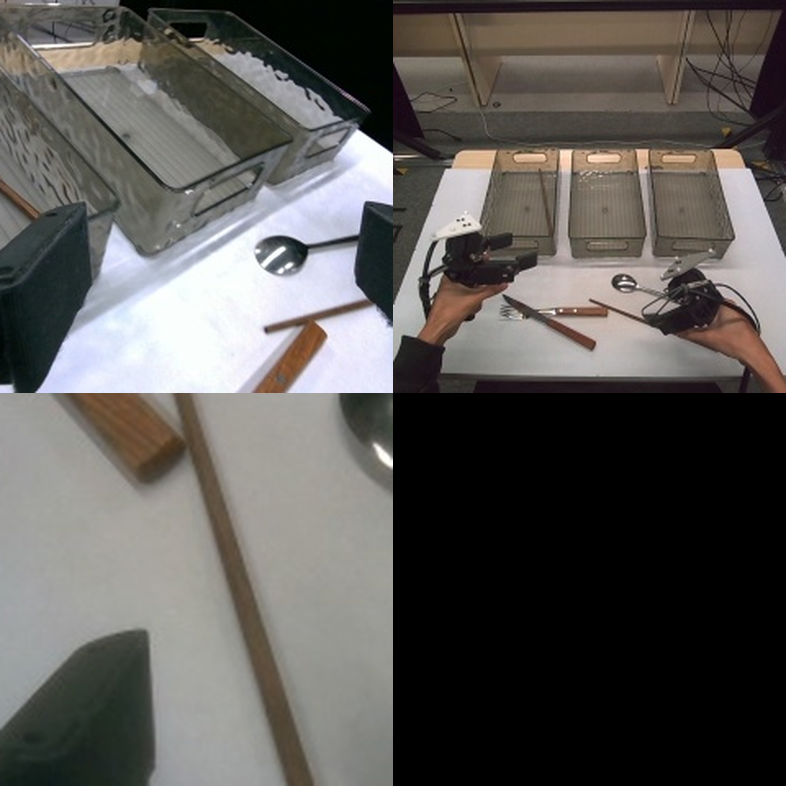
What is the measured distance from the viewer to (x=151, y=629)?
16.7cm

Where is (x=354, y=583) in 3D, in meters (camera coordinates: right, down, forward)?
(0.042, -0.001, 0.157)

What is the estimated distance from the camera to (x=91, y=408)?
0.600 ft

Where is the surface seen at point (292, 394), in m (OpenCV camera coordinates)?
(0.029, -0.057, 0.180)

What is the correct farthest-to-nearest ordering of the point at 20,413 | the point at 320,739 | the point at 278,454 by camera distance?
the point at 20,413
the point at 278,454
the point at 320,739

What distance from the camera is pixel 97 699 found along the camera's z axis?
3.06 inches

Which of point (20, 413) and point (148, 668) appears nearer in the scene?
point (148, 668)

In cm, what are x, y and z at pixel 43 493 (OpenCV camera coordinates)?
(-4.3, -2.8, 18.9)

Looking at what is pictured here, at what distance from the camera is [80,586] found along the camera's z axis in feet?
0.579

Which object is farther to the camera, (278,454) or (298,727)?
(278,454)

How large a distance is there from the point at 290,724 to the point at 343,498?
63mm

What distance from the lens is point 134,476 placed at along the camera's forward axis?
0.183 meters

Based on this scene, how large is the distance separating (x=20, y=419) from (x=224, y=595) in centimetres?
8.8

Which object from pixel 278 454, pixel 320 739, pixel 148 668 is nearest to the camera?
pixel 148 668

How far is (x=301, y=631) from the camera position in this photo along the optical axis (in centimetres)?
15.7

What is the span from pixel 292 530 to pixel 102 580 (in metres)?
0.054

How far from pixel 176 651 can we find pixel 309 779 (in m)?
0.048

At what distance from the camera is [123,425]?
0.586 feet

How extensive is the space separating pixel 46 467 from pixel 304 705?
104mm

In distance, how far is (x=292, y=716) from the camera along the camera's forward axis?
149 mm

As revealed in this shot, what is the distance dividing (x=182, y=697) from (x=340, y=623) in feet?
0.147

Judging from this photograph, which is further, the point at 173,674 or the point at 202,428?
the point at 202,428

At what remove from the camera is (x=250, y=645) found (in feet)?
0.516
